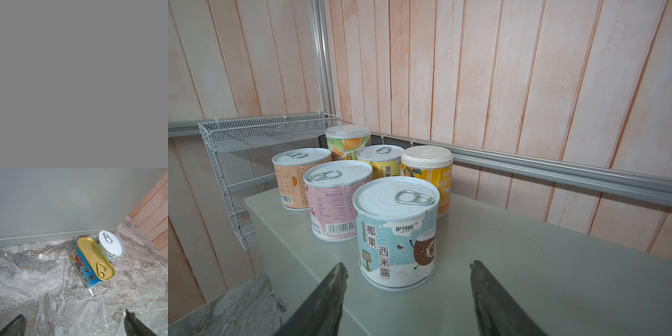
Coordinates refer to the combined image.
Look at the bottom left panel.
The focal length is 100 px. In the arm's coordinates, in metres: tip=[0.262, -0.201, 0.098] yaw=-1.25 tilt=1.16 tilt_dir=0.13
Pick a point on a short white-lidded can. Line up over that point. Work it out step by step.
Short white-lidded can: pixel (110, 244)
Going straight down, the gripper lands at: (51, 329)
Offset right in the picture ≈ 0.112 m
Offset up in the picture ≈ 0.162 m
Picture right, in the arm's axes = (cos(yaw), sin(yaw)) = (cos(-1.25), sin(-1.25)) = (0.315, -0.949)
Picture up, in the arm's axes = (-sin(yaw), cos(yaw)) = (0.949, 0.315)
Move = offset right · picture right + offset up · picture up = 0.112 · (0.315, -0.949) + 0.162 · (0.949, 0.315) = (0.189, -0.055) m
Target = tip + move = (0.262, -0.201) + (0.189, -0.055) = (0.451, -0.256) m
Length of the move = √(0.189² + (-0.055)²) = 0.197 m
Lined up before the move (within 0.02 m)? 0.197 ≥ 0.02, so no
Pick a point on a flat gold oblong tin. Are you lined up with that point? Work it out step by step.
Flat gold oblong tin: pixel (95, 258)
Going straight down, the gripper lands at: (51, 329)
Offset right in the picture ≈ 0.068 m
Offset up in the picture ≈ 0.116 m
Picture right, in the arm's axes = (cos(yaw), sin(yaw)) = (cos(-1.25), sin(-1.25)) = (0.315, -0.949)
Picture up, in the arm's axes = (-sin(yaw), cos(yaw)) = (0.949, 0.315)
Move = offset right · picture right + offset up · picture up = 0.068 · (0.315, -0.949) + 0.116 · (0.949, 0.315) = (0.132, -0.028) m
Target = tip + move = (0.262, -0.201) + (0.132, -0.028) = (0.394, -0.229) m
Length of the move = √(0.132² + (-0.028)²) = 0.135 m
Lined up (within 0.02 m)? 0.135 ≥ 0.02, so no
